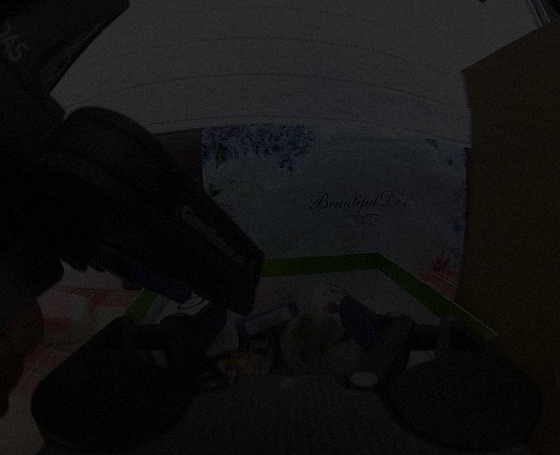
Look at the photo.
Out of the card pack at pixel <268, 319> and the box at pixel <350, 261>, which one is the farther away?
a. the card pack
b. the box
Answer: b
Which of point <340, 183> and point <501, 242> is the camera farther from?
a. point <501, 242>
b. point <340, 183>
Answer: b
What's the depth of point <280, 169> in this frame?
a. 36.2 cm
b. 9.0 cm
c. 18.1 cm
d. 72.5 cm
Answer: a
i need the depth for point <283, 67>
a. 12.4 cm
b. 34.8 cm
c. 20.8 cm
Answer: b
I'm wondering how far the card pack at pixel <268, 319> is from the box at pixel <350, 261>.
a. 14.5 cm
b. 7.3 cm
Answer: a
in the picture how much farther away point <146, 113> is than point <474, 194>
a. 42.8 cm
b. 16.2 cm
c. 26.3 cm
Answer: b
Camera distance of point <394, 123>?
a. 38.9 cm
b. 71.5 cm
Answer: a
